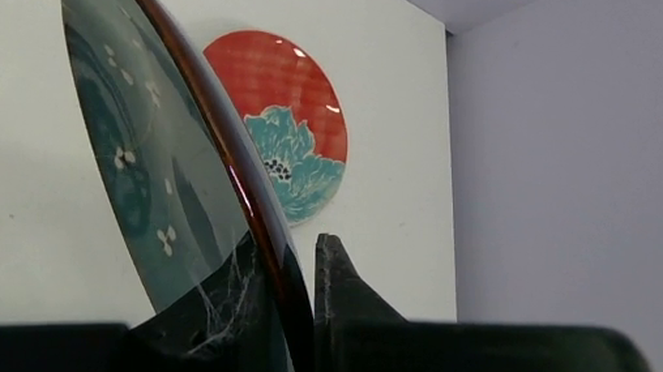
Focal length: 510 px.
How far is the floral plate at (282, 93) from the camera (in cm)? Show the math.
Physical size ~ 20.6 cm
Opposite edges: (248, 30), (331, 197)
Apparent size = sqrt((331 - 248)**2 + (197 - 30)**2) = 186 px
Depth = focal length * physical size / apparent size = 510 * 20.6 / 186 = 56.5 cm
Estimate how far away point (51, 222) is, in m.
0.423
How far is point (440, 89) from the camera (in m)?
0.843
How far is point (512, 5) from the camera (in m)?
0.829
